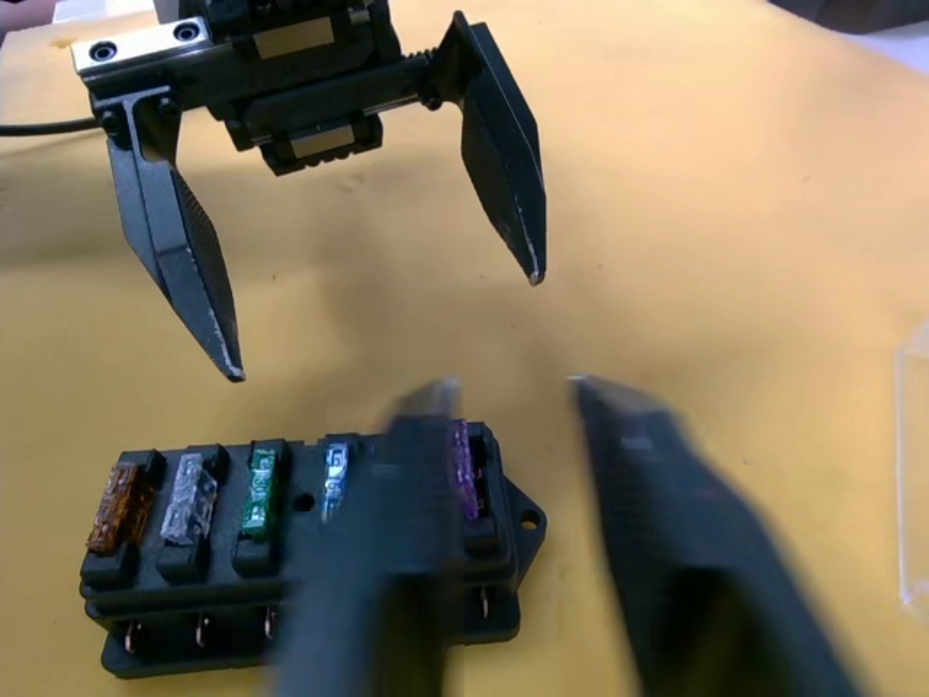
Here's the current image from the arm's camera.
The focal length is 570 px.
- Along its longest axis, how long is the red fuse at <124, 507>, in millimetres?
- 18 mm.
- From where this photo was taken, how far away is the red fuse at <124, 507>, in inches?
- 4.5 in.
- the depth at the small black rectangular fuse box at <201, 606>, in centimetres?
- It's about 11.6 cm away.
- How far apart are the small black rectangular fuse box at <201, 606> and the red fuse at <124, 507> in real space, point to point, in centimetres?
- It's about 2.6 cm.
